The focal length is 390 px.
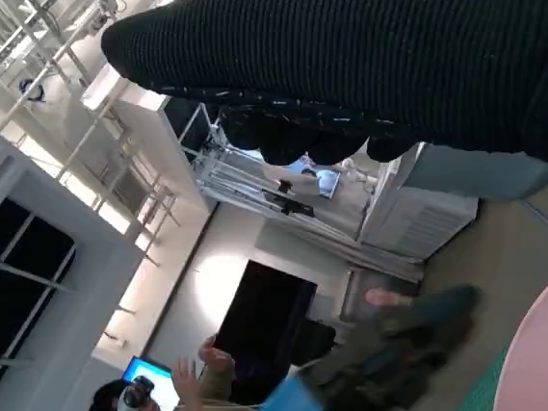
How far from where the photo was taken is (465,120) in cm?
7.9

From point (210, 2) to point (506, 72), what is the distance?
0.066 meters

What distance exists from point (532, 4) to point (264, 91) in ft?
0.179

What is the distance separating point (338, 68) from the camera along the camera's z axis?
83 mm

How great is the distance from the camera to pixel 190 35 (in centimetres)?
9.1

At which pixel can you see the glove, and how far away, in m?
(362, 57), 0.081 m

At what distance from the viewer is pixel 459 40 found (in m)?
0.074

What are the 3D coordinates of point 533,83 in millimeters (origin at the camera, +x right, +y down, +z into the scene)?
(48, -23, 70)

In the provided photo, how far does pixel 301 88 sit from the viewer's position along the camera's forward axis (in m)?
0.088

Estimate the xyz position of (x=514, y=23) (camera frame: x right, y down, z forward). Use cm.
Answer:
(4.4, -3.3, 6.8)

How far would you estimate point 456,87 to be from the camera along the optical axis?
76 millimetres

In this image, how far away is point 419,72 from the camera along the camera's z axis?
0.256 feet

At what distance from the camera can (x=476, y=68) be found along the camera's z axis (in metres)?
0.073

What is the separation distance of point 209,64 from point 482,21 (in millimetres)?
58
